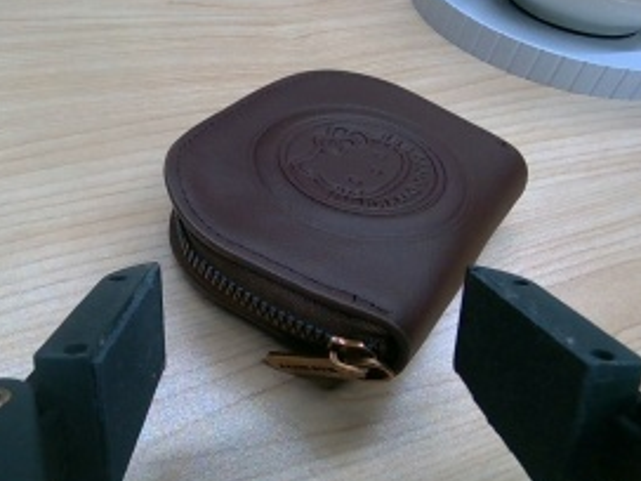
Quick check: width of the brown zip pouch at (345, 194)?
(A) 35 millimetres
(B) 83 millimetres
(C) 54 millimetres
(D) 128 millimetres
B
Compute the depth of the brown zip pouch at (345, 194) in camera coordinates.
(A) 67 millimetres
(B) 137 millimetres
B
